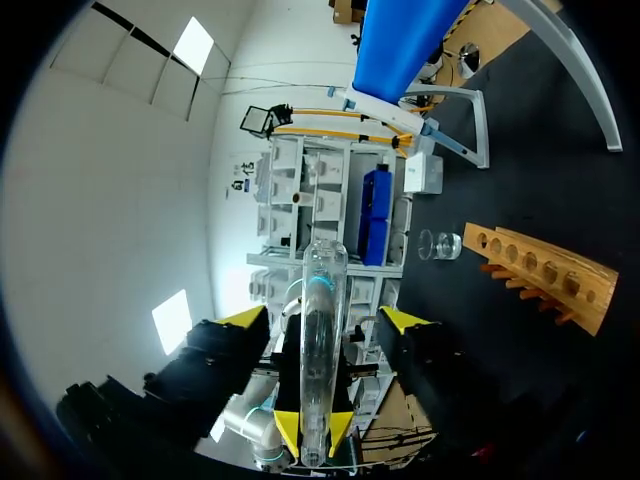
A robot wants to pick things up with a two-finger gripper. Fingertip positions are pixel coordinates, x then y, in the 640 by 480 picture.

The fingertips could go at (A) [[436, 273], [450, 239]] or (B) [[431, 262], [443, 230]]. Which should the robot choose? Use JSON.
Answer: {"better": "B", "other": "slips"}

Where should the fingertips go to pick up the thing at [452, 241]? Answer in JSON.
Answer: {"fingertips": [[434, 264], [437, 226]]}

